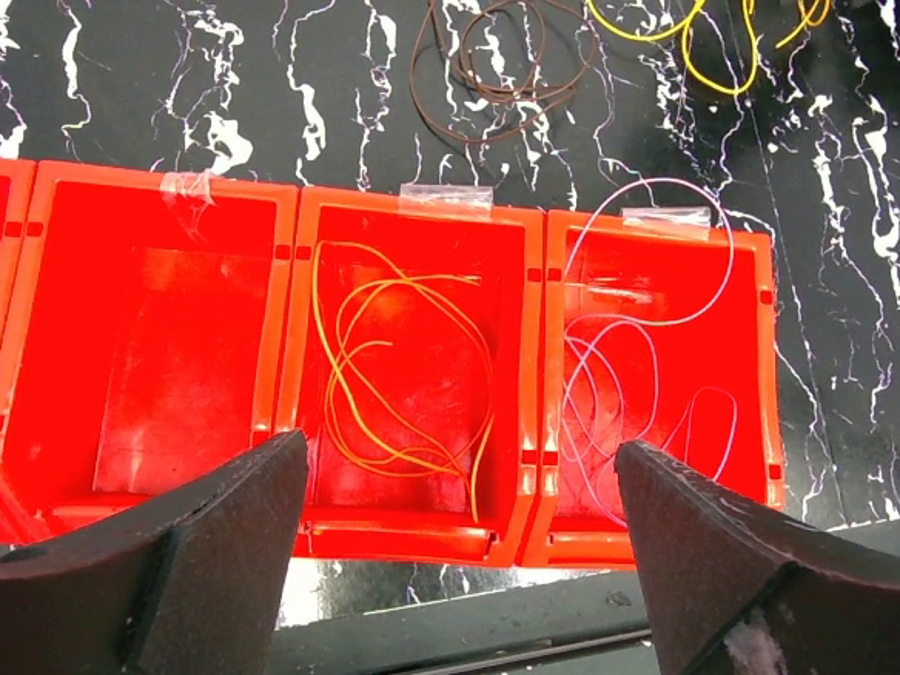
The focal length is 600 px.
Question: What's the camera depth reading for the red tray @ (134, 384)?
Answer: approx. 337 mm

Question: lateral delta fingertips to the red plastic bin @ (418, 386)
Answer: left 32 mm

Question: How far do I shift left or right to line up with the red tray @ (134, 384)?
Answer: left 190 mm

